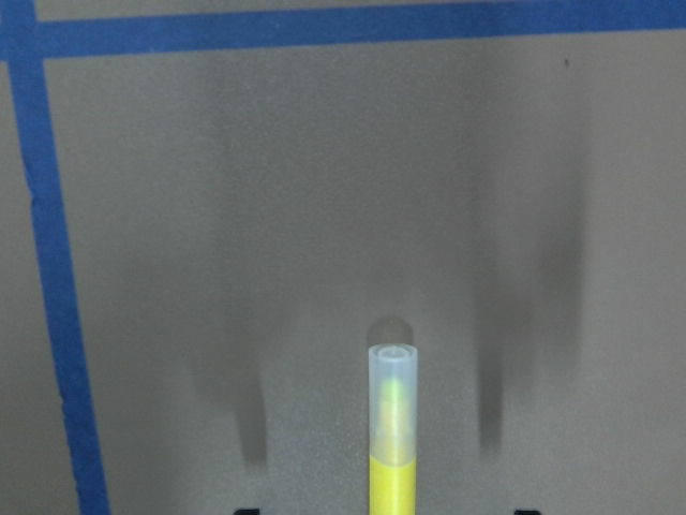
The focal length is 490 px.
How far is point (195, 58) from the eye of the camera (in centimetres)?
14.4

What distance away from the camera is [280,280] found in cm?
15.8

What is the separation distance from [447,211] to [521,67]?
0.161ft

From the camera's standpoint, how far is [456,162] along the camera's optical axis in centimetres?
15.5

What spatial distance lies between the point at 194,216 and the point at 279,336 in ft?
0.153

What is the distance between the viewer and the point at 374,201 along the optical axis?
0.510ft

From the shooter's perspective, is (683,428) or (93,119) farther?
(683,428)

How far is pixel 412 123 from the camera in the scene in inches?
5.99

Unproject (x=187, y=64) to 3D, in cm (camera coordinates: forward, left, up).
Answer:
(14.5, 4.6, 5.6)

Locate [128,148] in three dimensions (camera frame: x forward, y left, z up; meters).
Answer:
(0.148, 0.064, 0.032)

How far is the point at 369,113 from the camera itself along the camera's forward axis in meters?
0.151

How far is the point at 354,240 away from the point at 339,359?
0.132 feet

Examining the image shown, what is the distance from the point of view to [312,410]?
16.7 cm

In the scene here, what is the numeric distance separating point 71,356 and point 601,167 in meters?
0.180

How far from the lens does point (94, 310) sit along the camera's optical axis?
15.6 cm

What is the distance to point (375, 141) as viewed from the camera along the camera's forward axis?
5.99 inches

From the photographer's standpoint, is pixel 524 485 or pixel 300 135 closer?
pixel 300 135

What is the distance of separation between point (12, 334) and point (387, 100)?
0.453ft

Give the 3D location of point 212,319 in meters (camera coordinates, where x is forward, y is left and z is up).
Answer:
(0.159, 0.042, -0.020)

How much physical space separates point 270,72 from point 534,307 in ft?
0.371
